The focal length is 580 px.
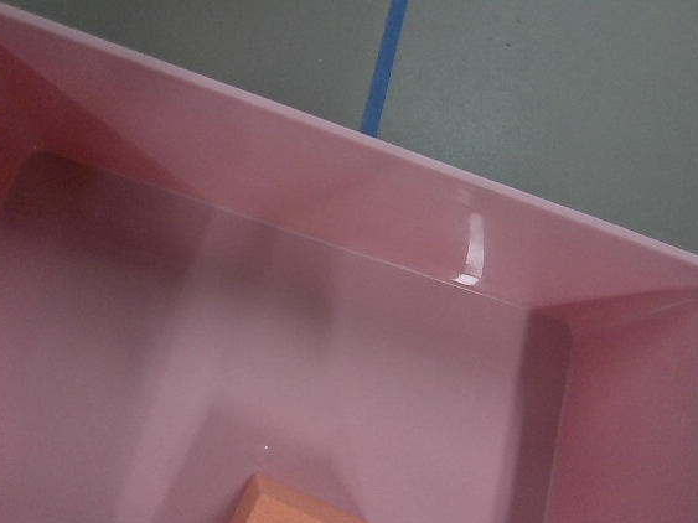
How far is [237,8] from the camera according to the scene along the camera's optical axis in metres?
0.330

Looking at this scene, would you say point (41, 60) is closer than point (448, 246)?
Yes

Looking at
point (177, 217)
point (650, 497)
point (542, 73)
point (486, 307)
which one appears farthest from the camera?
point (542, 73)

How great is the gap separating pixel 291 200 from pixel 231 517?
0.148 m

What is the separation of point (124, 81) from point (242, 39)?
0.129 metres

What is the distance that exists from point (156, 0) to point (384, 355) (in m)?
0.230

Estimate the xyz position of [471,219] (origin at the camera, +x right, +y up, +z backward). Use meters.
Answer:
(0.052, 0.018, -0.245)

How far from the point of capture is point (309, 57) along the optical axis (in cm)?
33.3

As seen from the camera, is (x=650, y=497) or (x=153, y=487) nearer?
(x=650, y=497)

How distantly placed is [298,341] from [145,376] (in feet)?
0.239

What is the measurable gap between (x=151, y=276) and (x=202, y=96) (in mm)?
107

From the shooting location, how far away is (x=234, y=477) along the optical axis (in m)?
0.267

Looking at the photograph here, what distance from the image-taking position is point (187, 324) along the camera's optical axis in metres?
0.279

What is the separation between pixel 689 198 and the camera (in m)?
0.367

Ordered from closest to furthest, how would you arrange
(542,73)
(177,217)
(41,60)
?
1. (41,60)
2. (177,217)
3. (542,73)

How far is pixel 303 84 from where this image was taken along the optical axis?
1.075 feet

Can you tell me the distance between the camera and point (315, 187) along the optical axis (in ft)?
0.829

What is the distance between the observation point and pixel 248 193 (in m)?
0.276

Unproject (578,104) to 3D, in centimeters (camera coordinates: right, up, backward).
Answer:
(14.6, 10.0, -36.5)

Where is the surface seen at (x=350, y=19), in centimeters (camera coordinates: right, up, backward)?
(0.1, 14.4, -34.4)

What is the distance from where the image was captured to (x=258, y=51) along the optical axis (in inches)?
12.87

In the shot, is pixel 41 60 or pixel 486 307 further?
pixel 486 307

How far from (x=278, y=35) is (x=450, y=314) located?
186 mm
